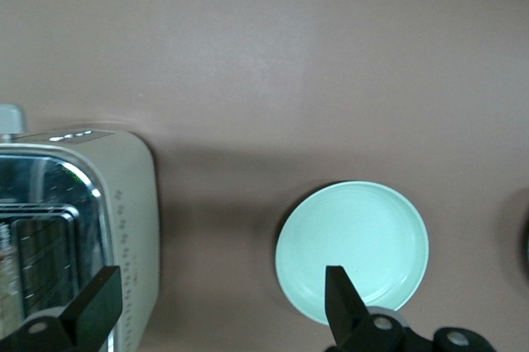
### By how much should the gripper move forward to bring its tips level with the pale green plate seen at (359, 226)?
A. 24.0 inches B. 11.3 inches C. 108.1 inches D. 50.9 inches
B. 11.3 inches

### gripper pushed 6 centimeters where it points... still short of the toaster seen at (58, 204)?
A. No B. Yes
B. Yes

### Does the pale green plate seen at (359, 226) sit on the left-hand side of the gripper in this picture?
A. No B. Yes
A. No

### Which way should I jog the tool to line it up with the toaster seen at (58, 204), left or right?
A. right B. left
B. left

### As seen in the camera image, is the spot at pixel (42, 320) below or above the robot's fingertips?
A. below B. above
A. below

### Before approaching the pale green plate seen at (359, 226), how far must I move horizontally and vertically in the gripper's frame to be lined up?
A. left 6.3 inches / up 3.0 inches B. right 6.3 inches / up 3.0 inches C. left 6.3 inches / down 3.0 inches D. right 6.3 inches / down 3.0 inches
D. right 6.3 inches / down 3.0 inches

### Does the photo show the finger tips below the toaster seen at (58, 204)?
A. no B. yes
B. yes

